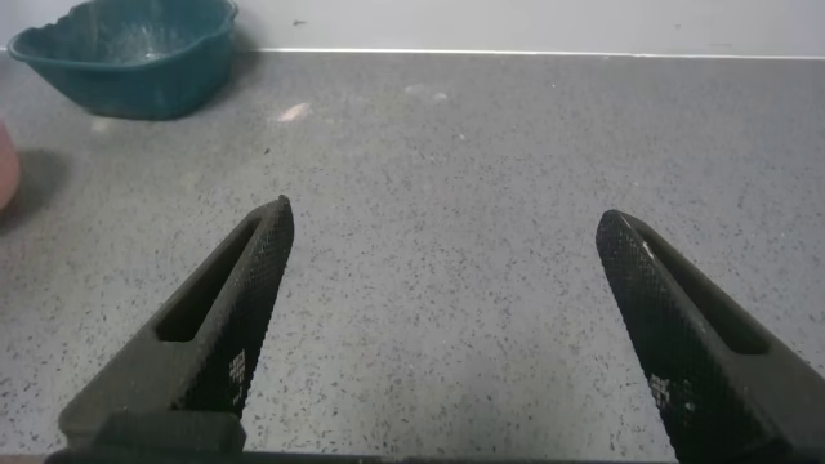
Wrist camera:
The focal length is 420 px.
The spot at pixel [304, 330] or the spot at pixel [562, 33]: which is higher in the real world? spot at pixel [562, 33]
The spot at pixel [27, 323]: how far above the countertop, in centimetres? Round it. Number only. 0
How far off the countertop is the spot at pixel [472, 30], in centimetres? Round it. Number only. 3
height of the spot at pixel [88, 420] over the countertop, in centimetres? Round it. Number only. 19
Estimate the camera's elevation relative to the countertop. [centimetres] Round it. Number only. 25
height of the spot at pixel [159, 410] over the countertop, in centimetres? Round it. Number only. 19
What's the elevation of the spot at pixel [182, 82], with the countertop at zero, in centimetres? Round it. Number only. 5
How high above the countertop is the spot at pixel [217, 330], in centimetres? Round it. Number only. 18
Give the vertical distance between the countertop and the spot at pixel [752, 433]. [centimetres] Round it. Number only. 18
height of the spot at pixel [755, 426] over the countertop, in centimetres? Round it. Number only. 18
